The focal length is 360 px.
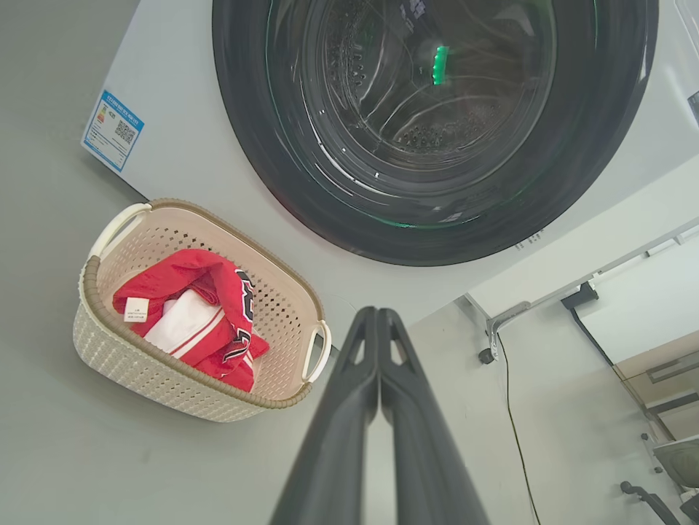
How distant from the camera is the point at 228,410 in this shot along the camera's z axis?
0.460m

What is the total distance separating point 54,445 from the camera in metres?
0.384

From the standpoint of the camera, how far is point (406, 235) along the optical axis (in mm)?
504

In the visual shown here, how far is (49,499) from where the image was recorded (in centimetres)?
35.8

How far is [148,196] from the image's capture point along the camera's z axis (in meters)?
0.577

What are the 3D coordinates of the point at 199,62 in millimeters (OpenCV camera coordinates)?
(-186, -250, 462)

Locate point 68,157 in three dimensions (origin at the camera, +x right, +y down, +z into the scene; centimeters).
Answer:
(-42.2, -15.9, 55.7)

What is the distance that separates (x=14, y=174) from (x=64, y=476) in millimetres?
387

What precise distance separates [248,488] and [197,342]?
25.1cm

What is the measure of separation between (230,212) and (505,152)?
41.0 centimetres

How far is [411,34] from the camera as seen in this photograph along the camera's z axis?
44.8 cm

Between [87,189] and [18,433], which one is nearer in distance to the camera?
[18,433]

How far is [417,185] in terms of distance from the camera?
49.8 centimetres

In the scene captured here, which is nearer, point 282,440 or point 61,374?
point 61,374

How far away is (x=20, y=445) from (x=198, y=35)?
0.494 metres

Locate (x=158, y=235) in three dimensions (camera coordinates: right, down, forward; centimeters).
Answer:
(-24.5, -3.5, 47.4)

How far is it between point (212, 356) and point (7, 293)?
23.8cm

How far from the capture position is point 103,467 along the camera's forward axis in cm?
40.6

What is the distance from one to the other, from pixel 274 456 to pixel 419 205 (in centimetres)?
46.7

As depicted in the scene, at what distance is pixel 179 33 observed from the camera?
0.445m
